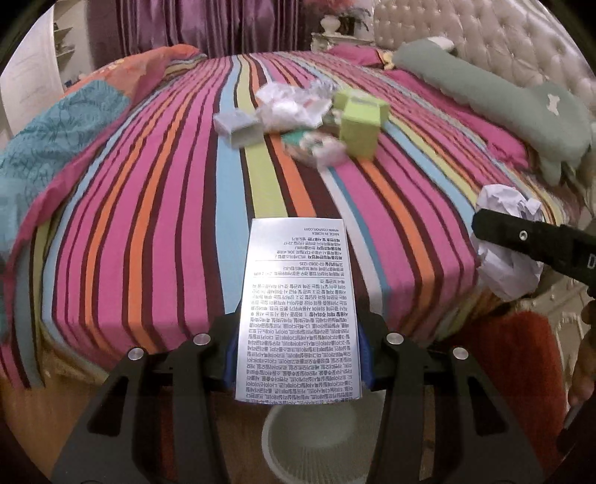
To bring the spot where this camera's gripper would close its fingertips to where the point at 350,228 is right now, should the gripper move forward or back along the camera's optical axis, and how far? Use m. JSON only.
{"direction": "forward", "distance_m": 0.077}

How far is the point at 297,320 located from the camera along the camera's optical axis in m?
0.083

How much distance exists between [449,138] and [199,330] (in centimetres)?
51.9

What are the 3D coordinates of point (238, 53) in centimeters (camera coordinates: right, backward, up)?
(-66.5, -184.5, 211.7)

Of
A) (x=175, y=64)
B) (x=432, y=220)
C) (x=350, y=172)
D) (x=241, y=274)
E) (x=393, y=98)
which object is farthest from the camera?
(x=175, y=64)

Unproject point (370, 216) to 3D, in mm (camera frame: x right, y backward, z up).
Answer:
(71, -216, 25)

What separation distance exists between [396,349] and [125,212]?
0.940 feet

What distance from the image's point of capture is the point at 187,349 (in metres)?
0.068

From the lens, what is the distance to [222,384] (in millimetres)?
60

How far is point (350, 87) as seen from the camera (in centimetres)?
50.7

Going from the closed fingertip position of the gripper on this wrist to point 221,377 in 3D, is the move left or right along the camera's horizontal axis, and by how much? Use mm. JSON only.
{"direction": "left", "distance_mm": 24}

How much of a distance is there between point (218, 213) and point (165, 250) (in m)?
0.063

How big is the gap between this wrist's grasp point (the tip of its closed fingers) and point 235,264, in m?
0.077

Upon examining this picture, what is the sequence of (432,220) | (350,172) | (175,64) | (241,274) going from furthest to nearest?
1. (175,64)
2. (350,172)
3. (432,220)
4. (241,274)

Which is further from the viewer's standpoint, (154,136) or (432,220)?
(154,136)

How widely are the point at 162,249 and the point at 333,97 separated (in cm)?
37.6

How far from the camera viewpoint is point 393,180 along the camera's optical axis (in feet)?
0.830

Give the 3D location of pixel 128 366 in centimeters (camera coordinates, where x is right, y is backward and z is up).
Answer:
(-5.7, -5.3, -4.1)

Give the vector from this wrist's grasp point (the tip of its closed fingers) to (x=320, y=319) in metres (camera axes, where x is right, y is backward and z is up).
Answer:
(0.009, 0.048, 0.006)

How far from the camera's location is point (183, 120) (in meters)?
0.356

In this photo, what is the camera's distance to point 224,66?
0.744 metres

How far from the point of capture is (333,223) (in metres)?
0.109

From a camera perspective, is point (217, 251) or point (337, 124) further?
point (337, 124)

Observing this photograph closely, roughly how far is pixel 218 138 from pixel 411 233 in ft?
0.952

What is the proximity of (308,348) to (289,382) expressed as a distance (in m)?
0.014

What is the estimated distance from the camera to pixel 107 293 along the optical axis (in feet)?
0.526
